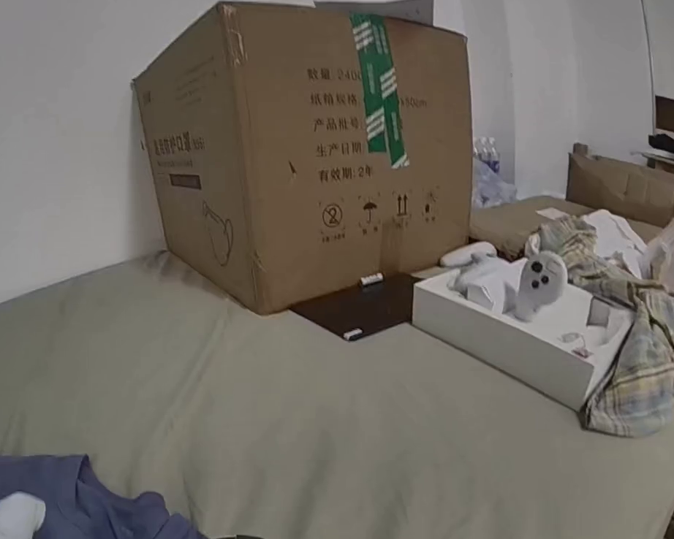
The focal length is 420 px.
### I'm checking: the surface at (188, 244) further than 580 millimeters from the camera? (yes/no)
yes

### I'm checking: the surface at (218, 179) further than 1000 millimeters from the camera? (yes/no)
no

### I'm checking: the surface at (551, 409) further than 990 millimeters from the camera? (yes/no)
no

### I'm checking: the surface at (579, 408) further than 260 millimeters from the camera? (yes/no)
yes

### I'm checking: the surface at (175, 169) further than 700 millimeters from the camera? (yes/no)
yes

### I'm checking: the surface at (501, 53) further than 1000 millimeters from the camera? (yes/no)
yes

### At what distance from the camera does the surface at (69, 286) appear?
895 millimeters

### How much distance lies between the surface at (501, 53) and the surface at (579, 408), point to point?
1746 millimeters

